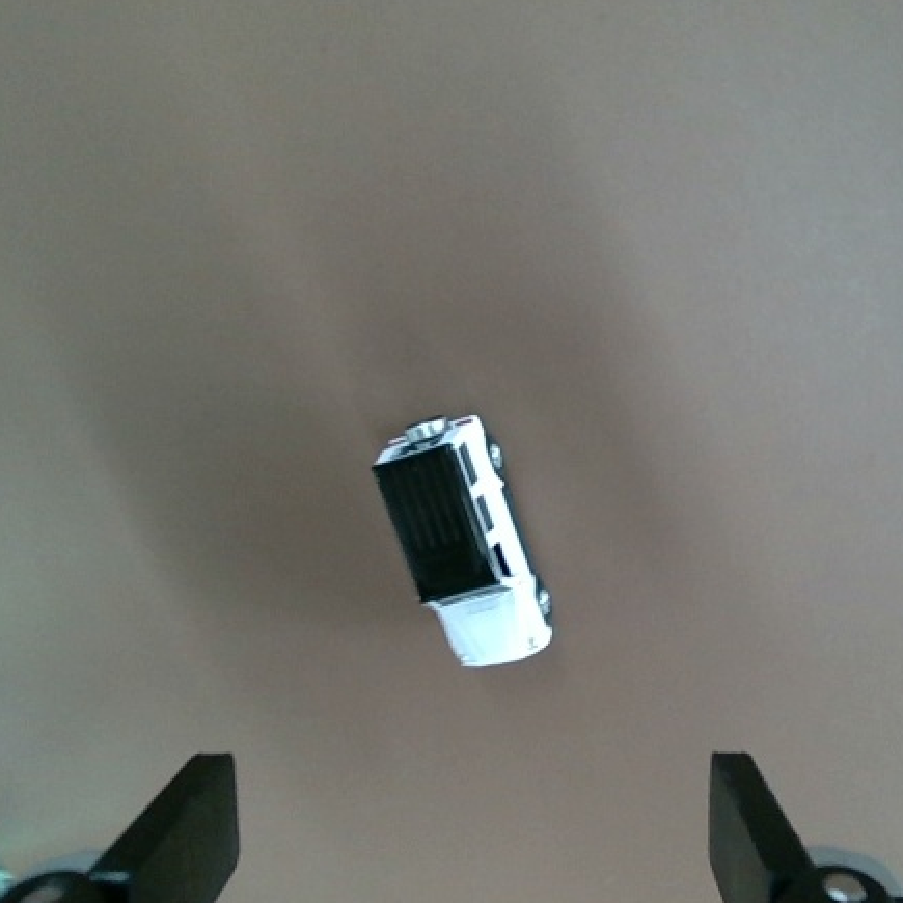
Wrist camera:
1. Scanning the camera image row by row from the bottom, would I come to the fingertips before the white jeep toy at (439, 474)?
Yes.
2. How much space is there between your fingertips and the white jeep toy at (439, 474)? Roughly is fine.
0.21 m.
